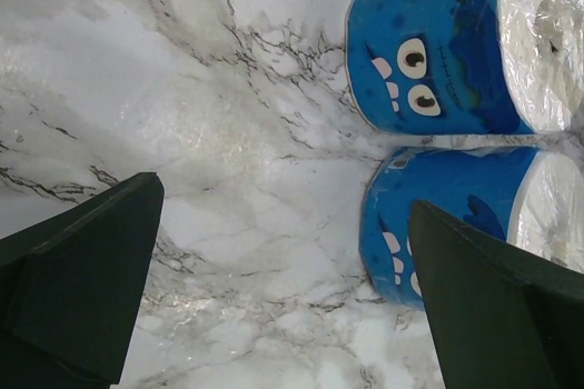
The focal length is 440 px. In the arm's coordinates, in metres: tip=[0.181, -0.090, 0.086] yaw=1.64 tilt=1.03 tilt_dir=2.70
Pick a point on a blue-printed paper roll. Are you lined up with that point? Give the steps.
Blue-printed paper roll: at (467, 42)
Spot straight below the gripper: (180, 192)
Gap right in the picture ~ 0.108 m
Gap up in the picture ~ 0.071 m
Picture right, in the arm's axes = (cos(yaw), sin(yaw)) = (cos(1.64), sin(1.64)) = (-0.069, 0.998)
Picture up, in the arm's axes = (-sin(yaw), cos(yaw)) = (-0.998, -0.069)
Move = gap right * picture right + gap up * picture up = 0.108 * (-0.069, 0.998) + 0.071 * (-0.998, -0.069) = (-0.078, 0.103) m
Goal = tip + move = (0.181, -0.090) + (-0.078, 0.103) = (0.103, 0.013) m
Distance to move = sqrt((-0.078)**2 + 0.103**2) = 0.129 m
Lined up (within 0.02 m)? 0.129 >= 0.02, so no
